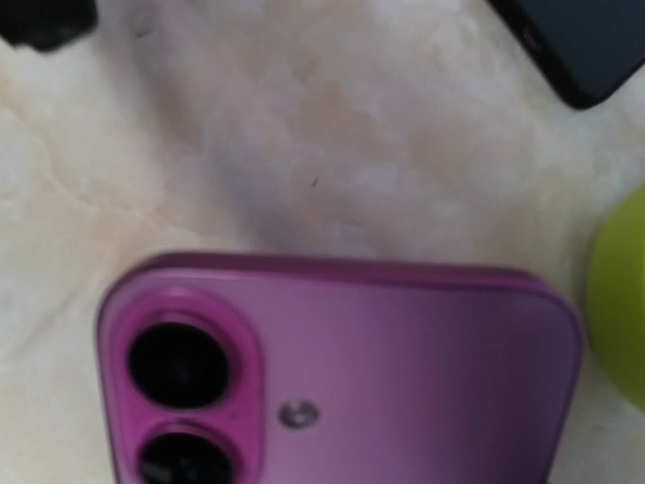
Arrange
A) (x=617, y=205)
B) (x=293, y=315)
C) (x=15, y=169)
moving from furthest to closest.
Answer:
(x=617, y=205) → (x=15, y=169) → (x=293, y=315)

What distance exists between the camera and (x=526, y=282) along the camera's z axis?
0.237ft

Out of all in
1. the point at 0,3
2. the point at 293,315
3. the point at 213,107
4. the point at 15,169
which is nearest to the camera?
the point at 293,315

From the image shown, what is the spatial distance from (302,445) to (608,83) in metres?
0.20

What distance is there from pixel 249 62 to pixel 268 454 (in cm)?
13.3

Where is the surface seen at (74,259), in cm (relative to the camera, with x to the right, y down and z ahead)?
(-7.1, 0.5, 15.1)

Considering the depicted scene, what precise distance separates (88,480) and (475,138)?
0.17 m

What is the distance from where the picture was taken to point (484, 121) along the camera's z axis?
20.0 cm

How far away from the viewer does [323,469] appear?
7.8cm

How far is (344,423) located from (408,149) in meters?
0.13

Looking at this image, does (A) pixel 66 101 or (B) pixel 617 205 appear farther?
(B) pixel 617 205

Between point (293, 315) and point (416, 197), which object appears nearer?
point (293, 315)

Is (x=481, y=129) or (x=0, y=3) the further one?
(x=481, y=129)

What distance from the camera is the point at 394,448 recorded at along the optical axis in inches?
3.04

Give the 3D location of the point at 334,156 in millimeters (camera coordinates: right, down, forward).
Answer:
(4, -28, 179)

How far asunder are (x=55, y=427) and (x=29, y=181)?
2.80 inches

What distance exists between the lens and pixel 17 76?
0.15 m

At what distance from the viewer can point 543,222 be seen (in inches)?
7.97

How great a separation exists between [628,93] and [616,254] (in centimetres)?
10.1

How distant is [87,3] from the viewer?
0.10 metres

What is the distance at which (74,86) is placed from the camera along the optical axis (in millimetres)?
157

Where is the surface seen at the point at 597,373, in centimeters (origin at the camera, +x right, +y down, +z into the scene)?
(10.9, 5.2, 20.2)

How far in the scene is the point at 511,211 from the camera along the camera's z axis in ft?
0.65
